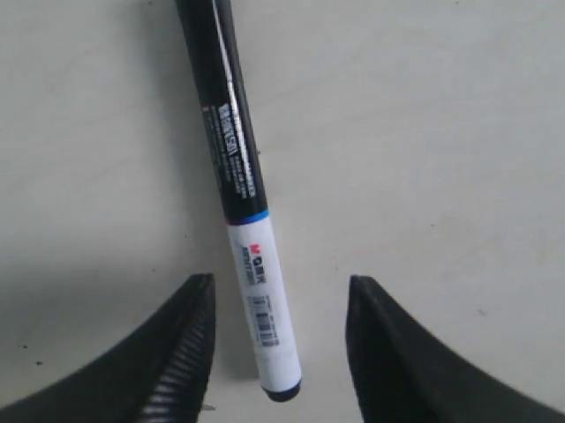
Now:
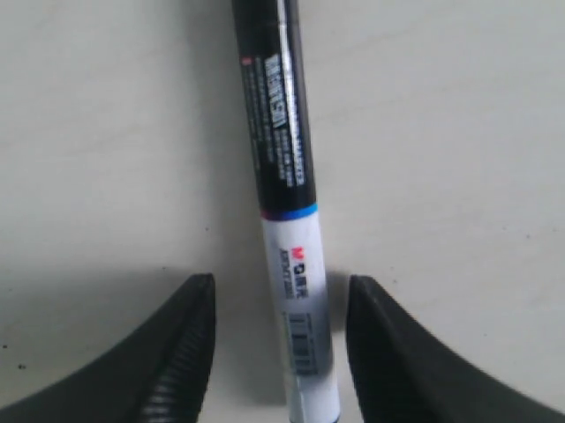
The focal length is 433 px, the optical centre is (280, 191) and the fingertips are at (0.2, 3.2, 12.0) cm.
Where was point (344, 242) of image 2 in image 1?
[293, 238]
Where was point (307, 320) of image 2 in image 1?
[266, 301]
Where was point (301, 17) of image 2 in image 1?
[243, 76]
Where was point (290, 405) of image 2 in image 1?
[261, 375]
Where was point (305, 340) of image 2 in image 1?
[267, 317]
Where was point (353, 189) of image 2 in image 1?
[296, 197]
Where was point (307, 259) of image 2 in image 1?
[263, 253]
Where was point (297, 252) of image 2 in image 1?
[255, 248]
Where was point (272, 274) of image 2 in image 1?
[237, 267]
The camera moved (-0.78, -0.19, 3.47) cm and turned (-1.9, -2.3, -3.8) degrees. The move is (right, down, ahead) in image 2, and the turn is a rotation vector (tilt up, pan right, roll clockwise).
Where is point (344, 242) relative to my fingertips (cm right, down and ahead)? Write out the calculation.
Match in image 1: (293, 238)
Lens distortion: small
With the camera's turn undone = (293, 238) rotated by (1.9, 2.3, 3.8) degrees = (308, 225)
Parallax in x = 308 - 344 = -36 px
Pixels from centre = 308 - 280 = 28 px
Depth = (focal length * move right - pixels from centre * move ahead) / parallax = (433 * (-0.78) - 28 * 3.47) / (-36) = (-337.74 - 97.16) / (-36) = -434.9 / (-36) = 12.1 cm
Right of the camera = (x - centre x) * depth / focal length = (344 - 280) * 12.1 / 433 = 1.8 cm
Down from the camera = (y - centre y) * depth / focal length = (242 - 191) * 12.1 / 433 = 1.4 cm
From the fingertips = (right, down, depth) - fingertips = (1.8, 1.4, 12.1) - (0.2, 3.2, 12.0) = (1.6, -1.8, 0.1) cm
Would the fingertips close on that exact spot? maybe
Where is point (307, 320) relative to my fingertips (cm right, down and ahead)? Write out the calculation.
Match in image 1: (266, 301)
Lens distortion: small
With the camera's turn undone = (266, 301) rotated by (1.9, 2.3, 3.8) degrees = (277, 285)
Parallax in y = 285 - 320 = -35 px
Pixels from centre = 285 - 191 = 94 px
Depth = (focal length * move down - pixels from centre * move ahead) / parallax = (433 * (-0.19) - 94 * 3.47) / (-35) = (-82.27 - 326.18) / (-35) = -408.45 / (-35) = 11.7 cm
Right of the camera = (x - centre x) * depth / focal length = (307 - 280) * 11.7 / 433 = 0.7 cm
Down from the camera = (y - centre y) * depth / focal length = (320 - 191) * 11.7 / 433 = 3.5 cm
From the fingertips = (right, down, depth) - fingertips = (0.7, 3.5, 11.7) - (0.2, 3.2, 12.0) = (0.5, 0.3, -0.3) cm
Would the fingertips close on that exact spot? yes
